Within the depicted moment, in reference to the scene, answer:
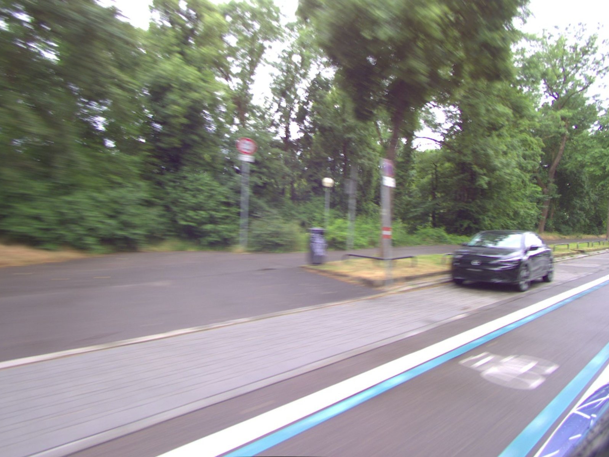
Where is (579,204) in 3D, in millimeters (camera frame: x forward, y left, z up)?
(46488, -32252, 2741)

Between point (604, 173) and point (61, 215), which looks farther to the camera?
point (604, 173)

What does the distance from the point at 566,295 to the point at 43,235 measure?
13703mm

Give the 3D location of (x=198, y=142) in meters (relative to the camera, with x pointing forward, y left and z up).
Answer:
(19.94, 5.70, 4.44)

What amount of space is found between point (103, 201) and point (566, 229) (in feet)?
161

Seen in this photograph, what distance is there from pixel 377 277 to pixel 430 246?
12.4 meters

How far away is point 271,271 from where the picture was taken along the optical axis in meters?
9.94

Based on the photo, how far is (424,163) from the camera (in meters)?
31.5

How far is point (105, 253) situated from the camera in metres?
12.4

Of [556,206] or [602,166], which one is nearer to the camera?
[602,166]

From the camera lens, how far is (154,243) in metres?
16.5

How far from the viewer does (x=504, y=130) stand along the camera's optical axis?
27711mm

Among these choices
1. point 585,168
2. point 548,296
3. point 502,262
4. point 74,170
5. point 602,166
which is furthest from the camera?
point 585,168

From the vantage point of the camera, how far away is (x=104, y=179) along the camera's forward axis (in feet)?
46.4

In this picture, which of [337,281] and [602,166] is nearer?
[337,281]

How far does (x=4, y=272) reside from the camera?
8.03 meters

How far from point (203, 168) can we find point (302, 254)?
830 centimetres

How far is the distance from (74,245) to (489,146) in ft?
70.1

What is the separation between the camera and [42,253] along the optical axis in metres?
10.1

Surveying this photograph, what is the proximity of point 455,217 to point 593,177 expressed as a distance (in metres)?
18.5

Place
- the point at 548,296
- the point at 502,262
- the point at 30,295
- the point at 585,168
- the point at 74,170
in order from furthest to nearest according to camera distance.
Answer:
1. the point at 585,168
2. the point at 74,170
3. the point at 502,262
4. the point at 548,296
5. the point at 30,295

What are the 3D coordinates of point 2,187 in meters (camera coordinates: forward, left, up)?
(10.28, 8.64, 1.13)

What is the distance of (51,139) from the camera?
11.5 m
